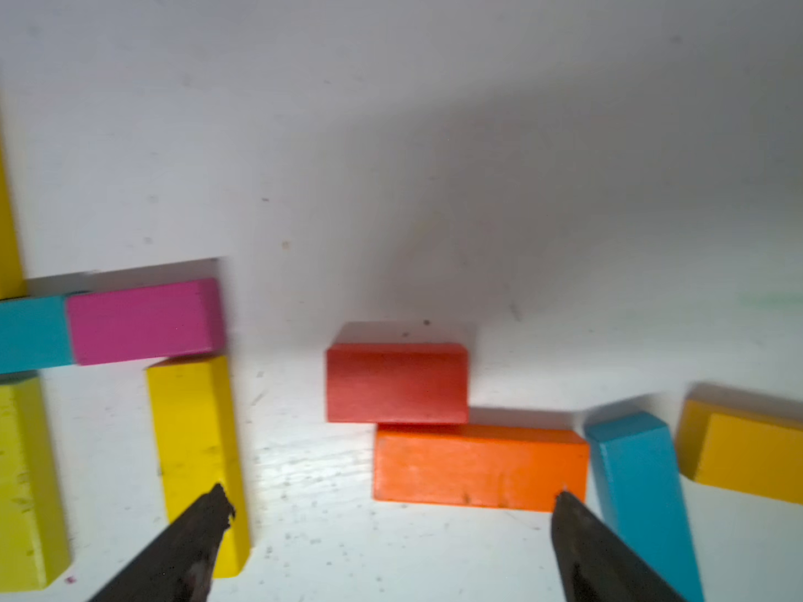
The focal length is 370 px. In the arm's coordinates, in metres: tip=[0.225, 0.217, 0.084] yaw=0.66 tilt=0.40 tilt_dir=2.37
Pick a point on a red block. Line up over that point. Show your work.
Red block: pixel (397, 383)
Going straight down, the gripper lands at: (388, 420)
Error right in the image: about 0.004 m
Error up in the image: about 0.015 m
Image right, in the arm's axes = (cos(yaw), sin(yaw)) = (cos(0.66), sin(0.66)) = (0.790, 0.613)
Image up, in the arm's axes = (-sin(yaw), cos(yaw)) = (-0.613, 0.790)
Move = error right * image right + error up * image up = 0.004 * (0.790, 0.613) + 0.015 * (-0.613, 0.790) = (-0.006, 0.014) m
Goal = tip + move = (0.225, 0.217) + (-0.006, 0.014) = (0.219, 0.231) m
Length of the move = sqrt((-0.006)^2 + 0.014^2) = 0.015 m
Already lined up (within 0.02 m)? 0.015 < 0.02, so yes
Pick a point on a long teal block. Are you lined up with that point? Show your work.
Long teal block: pixel (634, 471)
Going straight down, the gripper lands at: (388, 420)
Error right in the image: about 0.104 m
Error up in the image: about -0.018 m
Image right, in the arm's axes = (cos(yaw), sin(yaw)) = (cos(0.66), sin(0.66)) = (0.790, 0.613)
Image up, in the arm's axes = (-sin(yaw), cos(yaw)) = (-0.613, 0.790)
Move = error right * image right + error up * image up = 0.104 * (0.790, 0.613) + (-0.018) * (-0.613, 0.790) = (0.093, 0.050) m
Goal = tip + move = (0.225, 0.217) + (0.093, 0.050) = (0.318, 0.267) m
Length of the move = sqrt(0.093^2 + 0.050^2) = 0.106 m
Lined up (within 0.02 m)? 0.106 >= 0.02, so no
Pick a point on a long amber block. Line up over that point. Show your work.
Long amber block: pixel (794, 466)
Going straight down, the gripper lands at: (388, 420)
Error right in the image: about 0.166 m
Error up in the image: about -0.013 m
Image right, in the arm's axes = (cos(yaw), sin(yaw)) = (cos(0.66), sin(0.66)) = (0.790, 0.613)
Image up, in the arm's axes = (-sin(yaw), cos(yaw)) = (-0.613, 0.790)
Move = error right * image right + error up * image up = 0.166 * (0.790, 0.613) + (-0.013) * (-0.613, 0.790) = (0.139, 0.091) m
Goal = tip + move = (0.225, 0.217) + (0.139, 0.091) = (0.364, 0.308) m
Length of the move = sqrt(0.139^2 + 0.091^2) = 0.166 m
Already lined up (within 0.02 m)? 0.166 >= 0.02, so no
